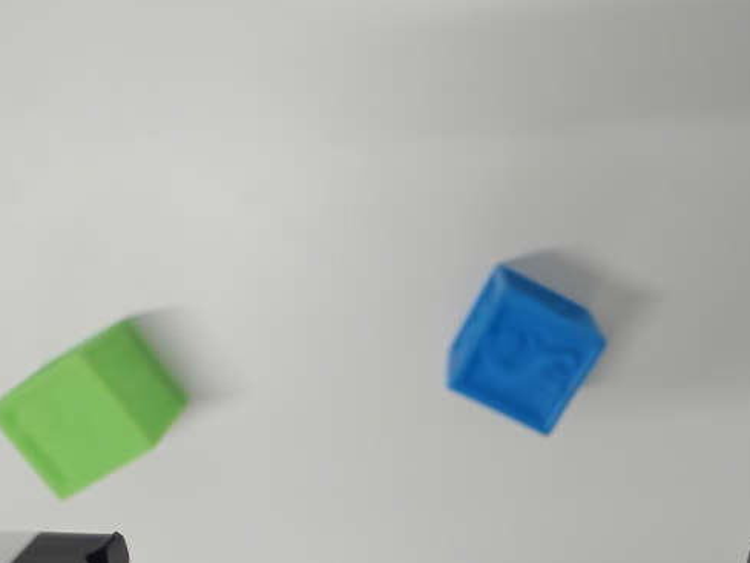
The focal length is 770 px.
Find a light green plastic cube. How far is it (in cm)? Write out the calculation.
Position in the image: (85, 405)
Edge pixels: (56, 359), (129, 461)
Apparent size = sqrt((129 - 56)**2 + (461 - 359)**2) = 125 px
True size ~ 5.6 cm
Distance from the camera = focal length * true size / apparent size = 770 * 5.6 / 125 = 34.5 cm
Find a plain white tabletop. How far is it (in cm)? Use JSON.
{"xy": [333, 167], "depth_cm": 36.9}
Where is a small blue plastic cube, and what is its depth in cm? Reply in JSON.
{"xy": [526, 347], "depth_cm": 34.7}
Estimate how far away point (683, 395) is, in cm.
40.6
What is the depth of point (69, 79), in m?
0.357
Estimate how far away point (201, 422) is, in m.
0.411
